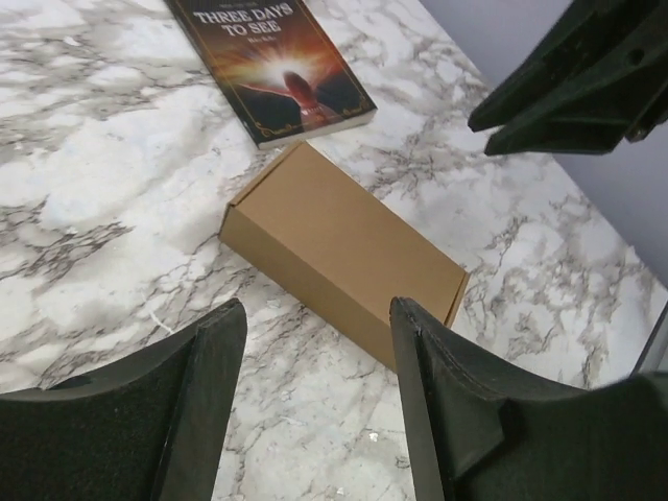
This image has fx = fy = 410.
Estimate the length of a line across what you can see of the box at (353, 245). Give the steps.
True size ≈ 10.1 cm
Opposite edges: (306, 306), (384, 207)
Apparent size = √((384 - 306)² + (306 - 207)²) = 126 px
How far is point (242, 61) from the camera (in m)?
0.403
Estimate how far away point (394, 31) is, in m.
0.566
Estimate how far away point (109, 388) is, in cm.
6.9
